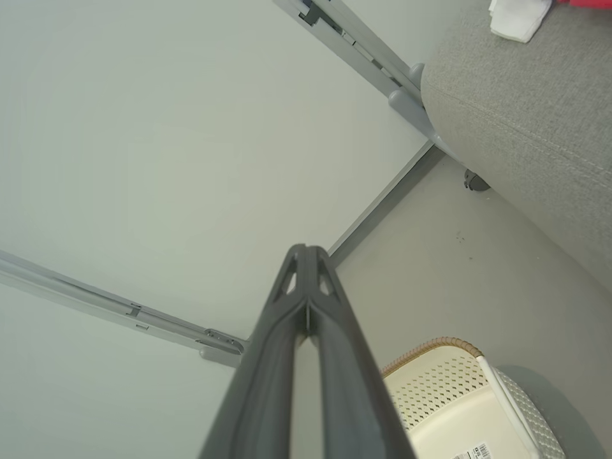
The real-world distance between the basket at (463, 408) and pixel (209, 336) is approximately 85.7 centimetres.
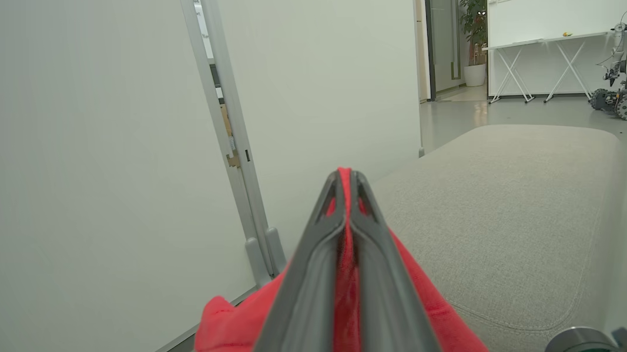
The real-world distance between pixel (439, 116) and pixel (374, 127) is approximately 253.8 centimetres.
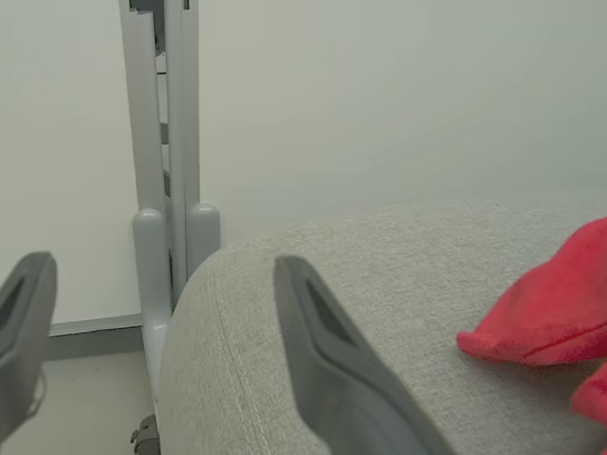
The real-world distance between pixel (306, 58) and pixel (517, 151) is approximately 31.2 centimetres.
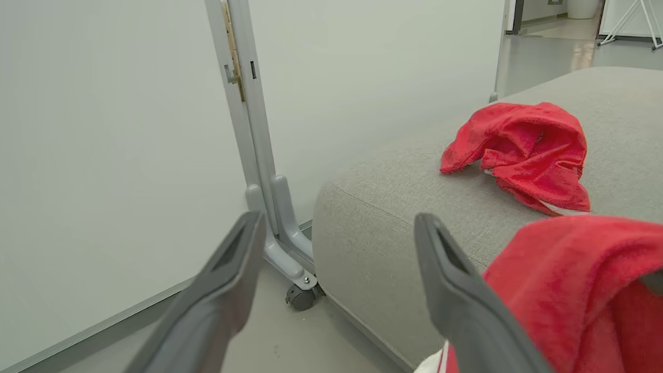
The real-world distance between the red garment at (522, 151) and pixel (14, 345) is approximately 88.8 centimetres.
